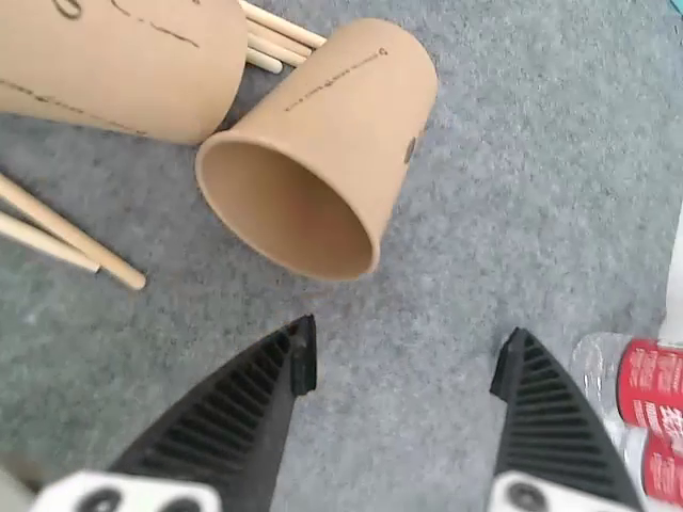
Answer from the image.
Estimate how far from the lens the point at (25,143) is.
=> around 15.8 centimeters
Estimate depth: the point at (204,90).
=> around 14.0 centimeters
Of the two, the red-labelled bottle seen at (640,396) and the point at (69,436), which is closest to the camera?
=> the point at (69,436)
